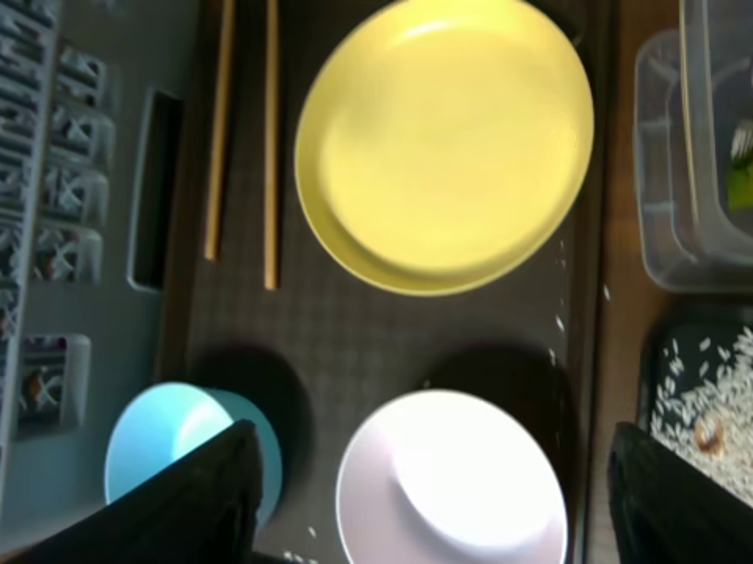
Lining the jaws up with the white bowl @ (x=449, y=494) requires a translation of 1 cm to the right and 16 cm down.
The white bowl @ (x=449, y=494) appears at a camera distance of 29 cm.
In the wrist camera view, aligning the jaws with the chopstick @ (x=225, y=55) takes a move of 15 cm to the left and 7 cm up.
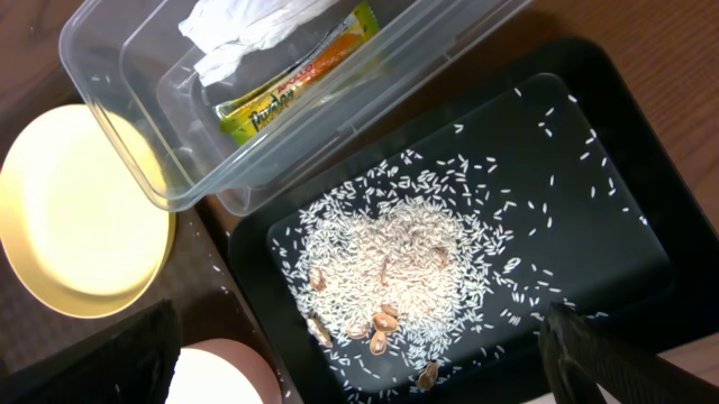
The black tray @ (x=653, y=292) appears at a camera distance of 23 cm.
